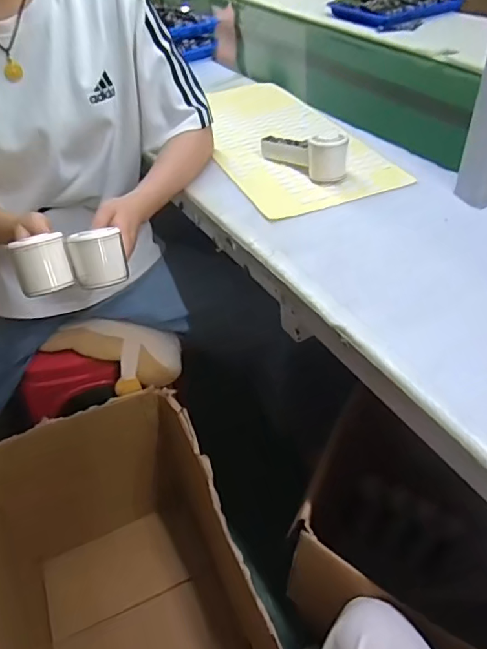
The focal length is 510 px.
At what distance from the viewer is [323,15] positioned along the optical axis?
1.499m

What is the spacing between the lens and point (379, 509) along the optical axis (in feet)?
3.657

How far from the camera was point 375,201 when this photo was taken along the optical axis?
2.353 feet

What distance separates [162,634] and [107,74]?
1.060 meters

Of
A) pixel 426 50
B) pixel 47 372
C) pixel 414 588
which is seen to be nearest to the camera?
pixel 47 372

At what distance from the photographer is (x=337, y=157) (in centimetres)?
74.1

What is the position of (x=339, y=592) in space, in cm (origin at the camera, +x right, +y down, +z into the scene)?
(13.3, 37.4, 71.5)

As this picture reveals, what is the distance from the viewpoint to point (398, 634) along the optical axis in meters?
0.593

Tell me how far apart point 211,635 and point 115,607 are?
208 mm

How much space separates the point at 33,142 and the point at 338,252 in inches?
18.59

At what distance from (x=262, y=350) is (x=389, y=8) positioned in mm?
1040

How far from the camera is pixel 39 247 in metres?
0.527

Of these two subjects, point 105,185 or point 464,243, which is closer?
point 464,243

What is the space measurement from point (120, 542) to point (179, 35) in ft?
4.005

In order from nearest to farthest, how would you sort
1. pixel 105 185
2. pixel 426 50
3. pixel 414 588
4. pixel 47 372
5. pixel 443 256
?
1. pixel 443 256
2. pixel 105 185
3. pixel 47 372
4. pixel 414 588
5. pixel 426 50

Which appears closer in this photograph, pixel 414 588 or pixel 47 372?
pixel 47 372

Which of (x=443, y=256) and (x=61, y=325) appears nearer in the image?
(x=443, y=256)

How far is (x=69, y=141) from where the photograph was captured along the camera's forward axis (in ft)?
2.459

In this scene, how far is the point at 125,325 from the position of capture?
0.969 metres

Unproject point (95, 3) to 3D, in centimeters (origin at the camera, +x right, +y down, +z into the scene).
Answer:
(-20.5, -44.6, 69.2)

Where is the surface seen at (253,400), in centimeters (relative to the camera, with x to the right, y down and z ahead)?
(2.3, 16.9, 113.5)

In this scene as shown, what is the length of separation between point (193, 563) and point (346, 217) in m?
0.827

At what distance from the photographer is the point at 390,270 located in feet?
1.989
